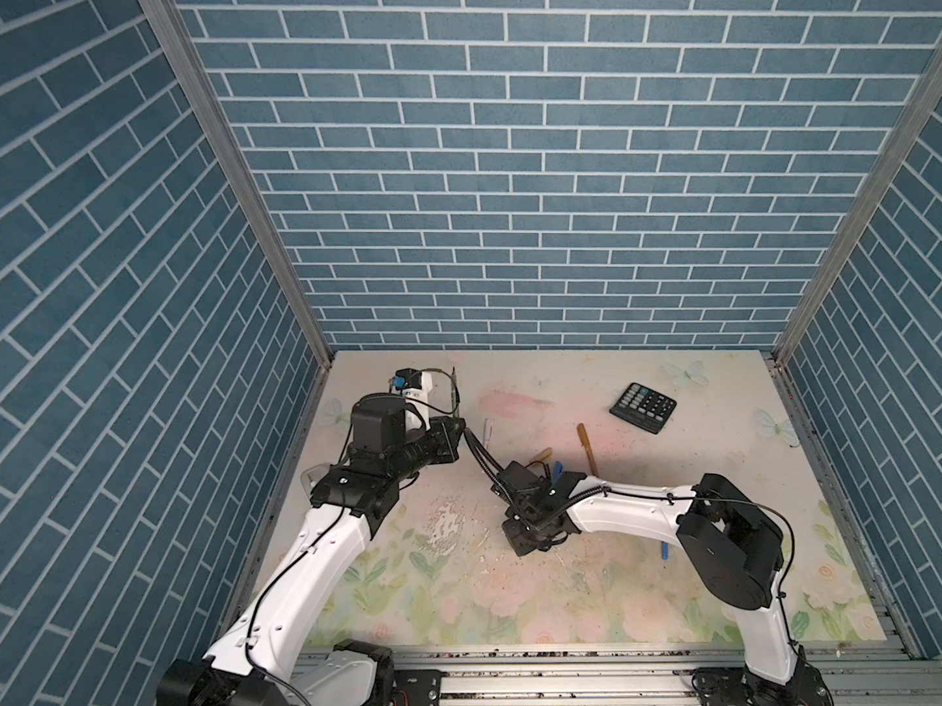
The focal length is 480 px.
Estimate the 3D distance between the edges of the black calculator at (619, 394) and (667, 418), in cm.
12.1
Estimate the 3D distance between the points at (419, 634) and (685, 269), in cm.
91.2
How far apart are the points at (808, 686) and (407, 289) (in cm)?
108.1
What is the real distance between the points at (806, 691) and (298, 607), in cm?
74.7
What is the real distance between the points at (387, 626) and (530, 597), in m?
0.250
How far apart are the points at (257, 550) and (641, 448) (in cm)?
82.0
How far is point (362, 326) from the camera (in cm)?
121.6
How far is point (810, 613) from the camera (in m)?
0.839
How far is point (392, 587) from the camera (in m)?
0.867
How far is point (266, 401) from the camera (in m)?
1.012
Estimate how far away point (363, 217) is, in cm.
98.2
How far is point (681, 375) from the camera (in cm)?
120.3
